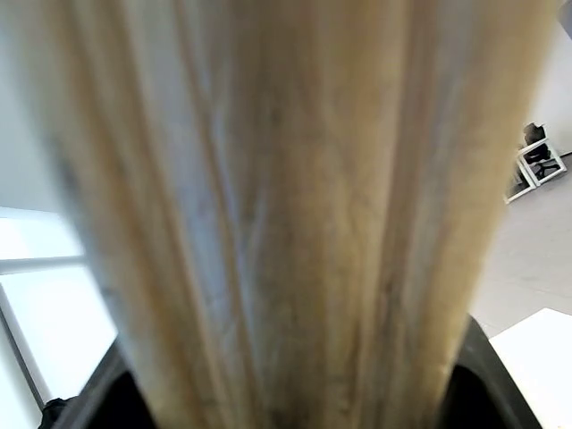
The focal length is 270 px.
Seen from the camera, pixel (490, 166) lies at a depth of 47 mm.
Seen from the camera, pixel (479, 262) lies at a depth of 52 mm.
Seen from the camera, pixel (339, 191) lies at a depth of 48 mm.
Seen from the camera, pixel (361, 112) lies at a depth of 45 mm.
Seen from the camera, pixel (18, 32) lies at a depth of 40 mm.
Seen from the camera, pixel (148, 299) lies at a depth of 52 mm.
